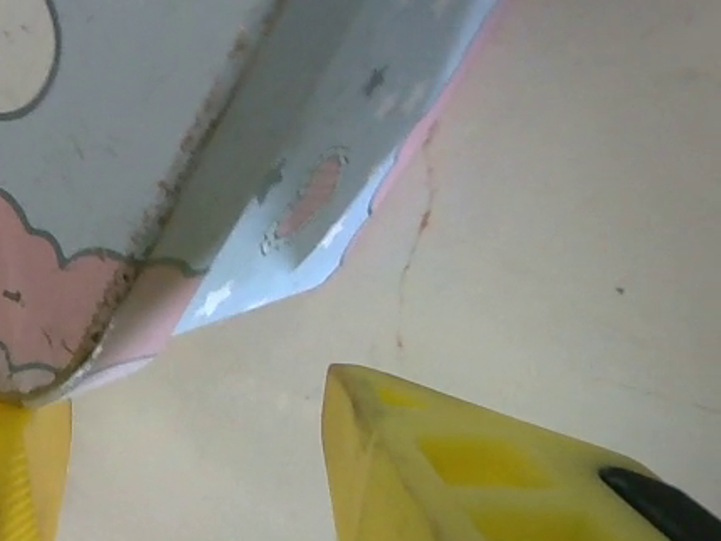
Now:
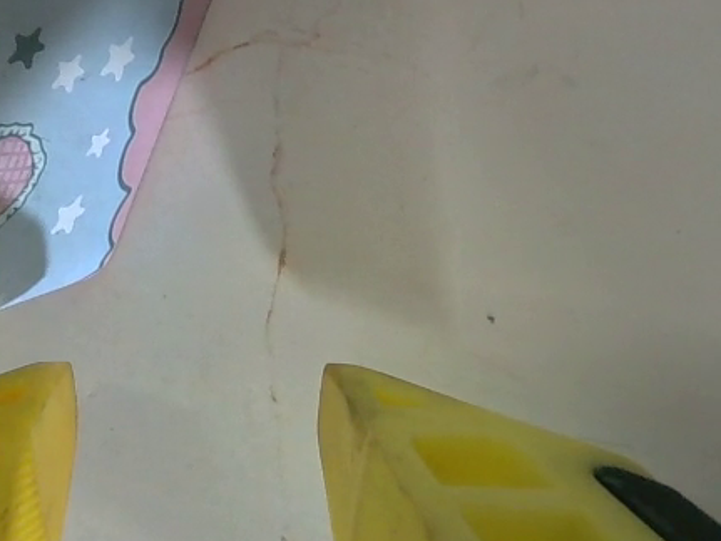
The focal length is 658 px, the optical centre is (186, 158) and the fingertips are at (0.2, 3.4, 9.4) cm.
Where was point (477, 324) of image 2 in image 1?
[606, 295]
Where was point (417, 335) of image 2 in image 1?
[546, 301]
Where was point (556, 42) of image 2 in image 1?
[715, 51]
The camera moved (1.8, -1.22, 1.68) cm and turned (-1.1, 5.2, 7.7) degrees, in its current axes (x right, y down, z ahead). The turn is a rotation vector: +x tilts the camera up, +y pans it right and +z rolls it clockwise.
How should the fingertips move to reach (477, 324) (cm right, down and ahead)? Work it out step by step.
Match in image 1: (606, 295)
Lens distortion: small
With the camera's turn undone = (606, 295) rotated by (1.1, -5.2, -7.7) degrees = (538, 225)
Parallax in y = 225 - 324 = -99 px
Pixels from centre = 225 - 158 = 67 px
Depth = (focal length × move down - pixels from centre × move ahead) / parallax = (658 × (-1.22) - 67 × 1.68) / (-99) = (-802.76 - 112.56) / (-99) = -915.32 / (-99) = 9.2 cm
Right of the camera = (x - centre x) × depth / focal length = (477 - 186) × 9.2 / 658 = 4.1 cm
Down from the camera = (y - centre y) × depth / focal length = (324 - 158) × 9.2 / 658 = 2.3 cm
Offset = (right, down, depth) - fingertips = (4.1, 2.3, 9.2) - (0.2, 3.4, 9.4) = (3.9, -1.1, -0.2) cm
Between the fingers? maybe
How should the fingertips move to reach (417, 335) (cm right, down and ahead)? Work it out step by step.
Match in image 1: (546, 301)
Lens distortion: small
With the camera's turn undone = (546, 301) rotated by (1.1, -5.2, -7.7) degrees = (485, 239)
Parallax in y = 239 - 335 = -96 px
Pixels from centre = 239 - 158 = 81 px
Depth = (focal length × move down - pixels from centre × move ahead) / parallax = (658 × (-1.22) - 81 × 1.68) / (-96) = (-802.76 - 136.08) / (-96) = -938.84 / (-96) = 9.8 cm
Right of the camera = (x - centre x) × depth / focal length = (417 - 186) × 9.8 / 658 = 3.4 cm
Down from the camera = (y - centre y) × depth / focal length = (335 - 158) × 9.8 / 658 = 2.6 cm
Offset = (right, down, depth) - fingertips = (3.4, 2.6, 9.8) - (0.2, 3.4, 9.4) = (3.2, -0.8, 0.4) cm
Between the fingers? maybe
